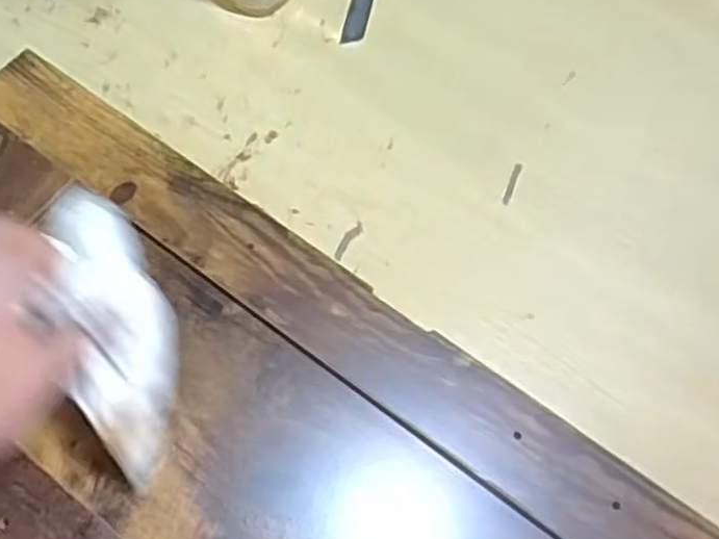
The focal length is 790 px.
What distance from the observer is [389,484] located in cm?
47.4

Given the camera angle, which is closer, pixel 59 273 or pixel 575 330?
pixel 59 273

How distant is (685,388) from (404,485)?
0.673 feet

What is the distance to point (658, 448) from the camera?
54.1cm

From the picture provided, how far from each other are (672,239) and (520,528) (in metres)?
0.23

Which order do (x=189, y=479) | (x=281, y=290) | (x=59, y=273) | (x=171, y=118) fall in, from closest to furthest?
(x=59, y=273) → (x=189, y=479) → (x=281, y=290) → (x=171, y=118)

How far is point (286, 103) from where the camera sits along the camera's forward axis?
59.3cm

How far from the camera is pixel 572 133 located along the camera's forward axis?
61.2 cm

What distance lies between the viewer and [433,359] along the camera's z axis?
50.6 cm

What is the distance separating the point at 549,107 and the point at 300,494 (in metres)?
0.34

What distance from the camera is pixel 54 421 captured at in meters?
0.45

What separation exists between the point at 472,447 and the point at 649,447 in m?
0.13

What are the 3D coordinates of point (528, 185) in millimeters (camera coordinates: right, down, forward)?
(116, -60, 587)

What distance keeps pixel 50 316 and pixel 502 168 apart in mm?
343

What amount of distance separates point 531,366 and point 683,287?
0.12 m

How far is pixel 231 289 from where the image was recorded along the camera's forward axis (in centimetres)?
50.5

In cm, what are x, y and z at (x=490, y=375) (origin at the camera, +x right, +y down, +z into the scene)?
(7.7, 6.4, 50.4)

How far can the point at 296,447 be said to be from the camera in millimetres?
475

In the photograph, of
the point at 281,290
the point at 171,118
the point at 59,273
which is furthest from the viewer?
the point at 171,118

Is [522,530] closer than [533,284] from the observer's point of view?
Yes

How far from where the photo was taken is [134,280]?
418mm

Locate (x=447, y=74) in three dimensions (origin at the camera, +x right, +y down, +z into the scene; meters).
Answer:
(0.065, -0.150, 0.623)

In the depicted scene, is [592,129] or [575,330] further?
[592,129]
